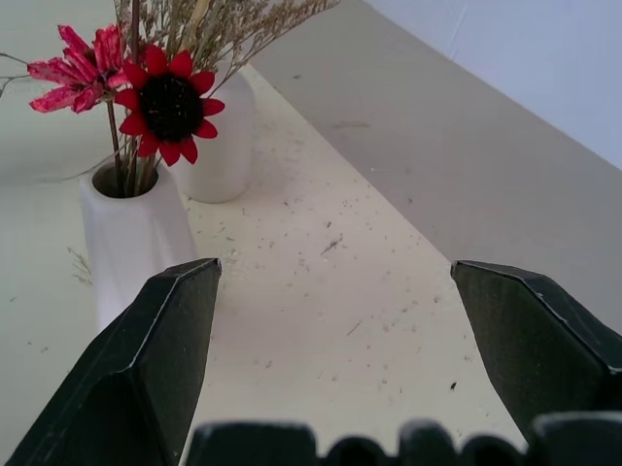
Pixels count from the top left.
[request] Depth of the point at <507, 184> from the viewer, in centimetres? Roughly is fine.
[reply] 52
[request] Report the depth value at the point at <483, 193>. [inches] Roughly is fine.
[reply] 19
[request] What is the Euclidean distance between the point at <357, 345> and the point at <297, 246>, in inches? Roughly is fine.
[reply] 4
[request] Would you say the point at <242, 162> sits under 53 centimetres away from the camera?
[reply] yep
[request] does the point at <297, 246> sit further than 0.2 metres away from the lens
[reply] yep
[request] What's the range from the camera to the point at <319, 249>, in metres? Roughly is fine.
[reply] 0.38
